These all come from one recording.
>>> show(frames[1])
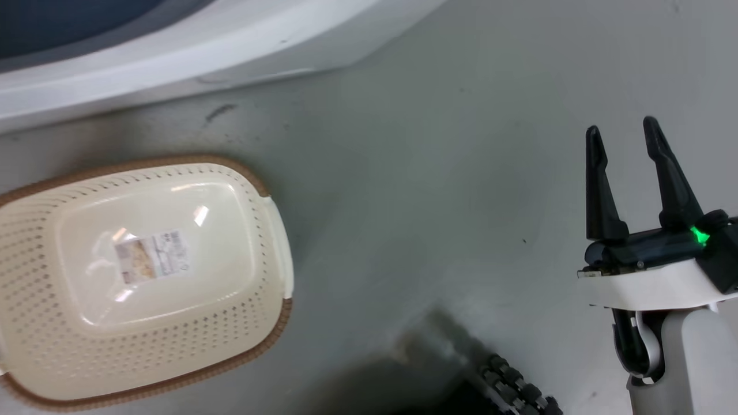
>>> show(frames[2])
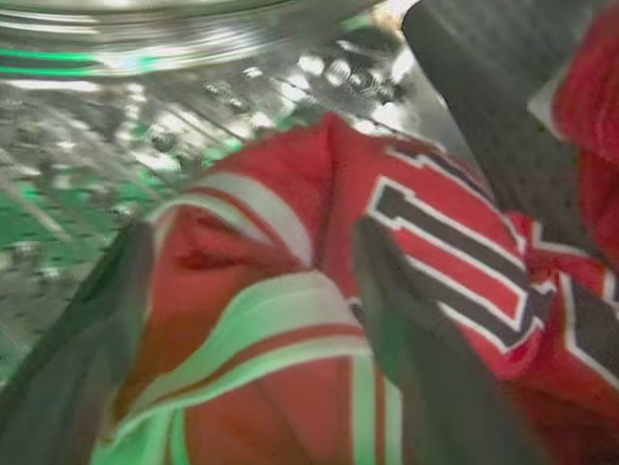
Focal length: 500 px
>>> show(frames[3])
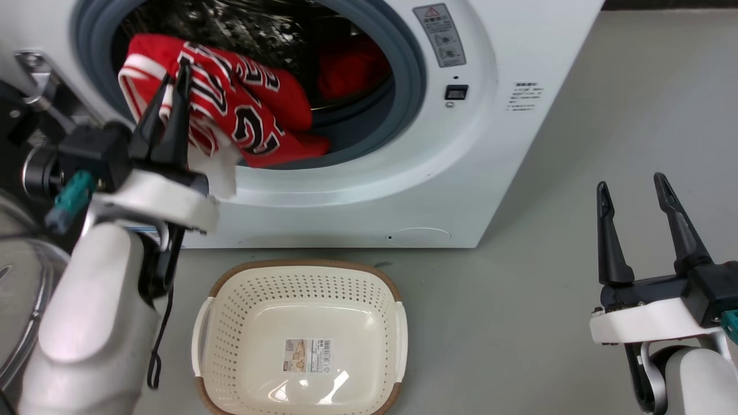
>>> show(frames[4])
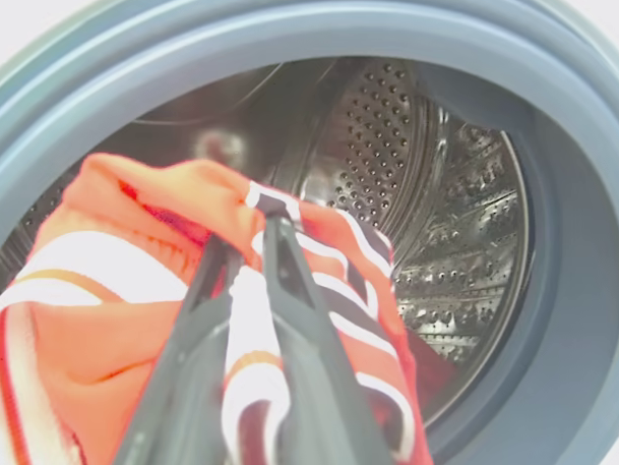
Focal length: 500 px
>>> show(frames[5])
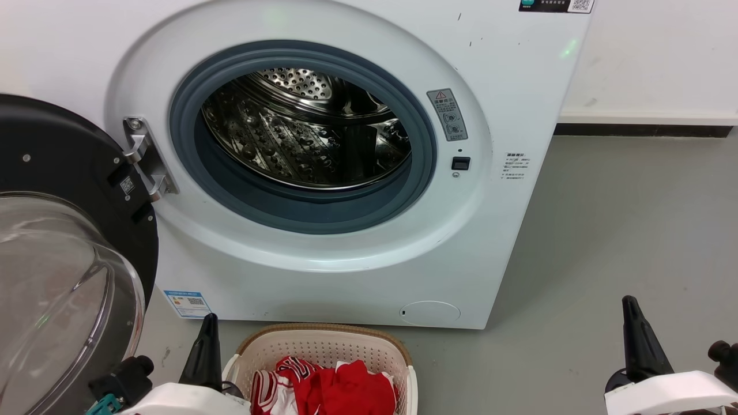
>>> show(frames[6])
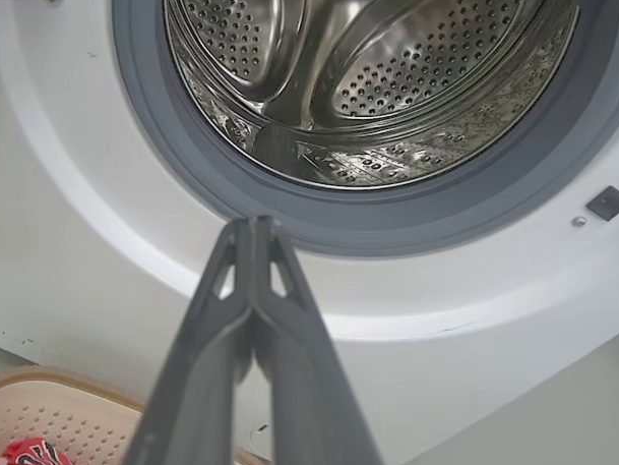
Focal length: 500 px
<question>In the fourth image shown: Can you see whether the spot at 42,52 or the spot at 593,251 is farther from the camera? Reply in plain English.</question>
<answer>My answer is the spot at 593,251.</answer>
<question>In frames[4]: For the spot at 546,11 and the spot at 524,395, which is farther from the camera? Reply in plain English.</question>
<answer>The farther one is the spot at 524,395.</answer>
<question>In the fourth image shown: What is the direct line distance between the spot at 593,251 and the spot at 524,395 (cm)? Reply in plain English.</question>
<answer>About 10.7 centimeters.</answer>
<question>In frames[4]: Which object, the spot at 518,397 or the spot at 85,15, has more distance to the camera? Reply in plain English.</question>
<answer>the spot at 518,397</answer>
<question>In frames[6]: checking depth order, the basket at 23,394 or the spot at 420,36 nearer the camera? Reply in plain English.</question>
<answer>Going with the basket at 23,394.</answer>
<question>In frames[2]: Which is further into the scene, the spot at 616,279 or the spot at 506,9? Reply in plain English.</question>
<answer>The more distant is the spot at 506,9.</answer>
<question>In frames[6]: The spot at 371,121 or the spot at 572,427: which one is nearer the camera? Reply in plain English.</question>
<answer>Closer: the spot at 371,121</answer>
